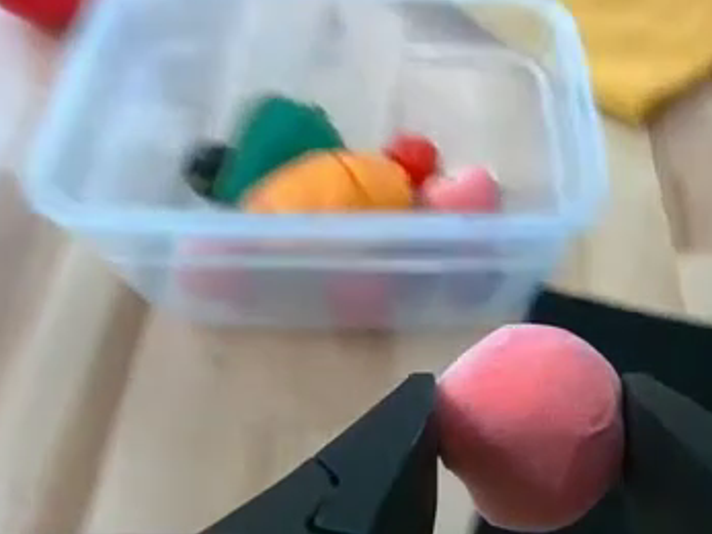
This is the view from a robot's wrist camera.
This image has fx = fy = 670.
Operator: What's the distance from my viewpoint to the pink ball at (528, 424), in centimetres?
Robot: about 9 centimetres
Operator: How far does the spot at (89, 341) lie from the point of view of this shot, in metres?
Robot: about 0.28 metres
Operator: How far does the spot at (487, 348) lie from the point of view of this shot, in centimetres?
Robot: about 10 centimetres
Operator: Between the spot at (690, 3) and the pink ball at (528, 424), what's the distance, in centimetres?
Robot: about 36 centimetres
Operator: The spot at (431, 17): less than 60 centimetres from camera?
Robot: yes
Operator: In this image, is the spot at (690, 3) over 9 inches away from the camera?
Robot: yes
